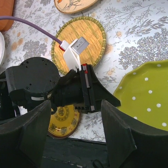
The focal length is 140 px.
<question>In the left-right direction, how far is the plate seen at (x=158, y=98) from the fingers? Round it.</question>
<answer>17 cm right</answer>
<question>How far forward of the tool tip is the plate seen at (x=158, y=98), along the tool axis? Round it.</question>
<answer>~8 cm</answer>
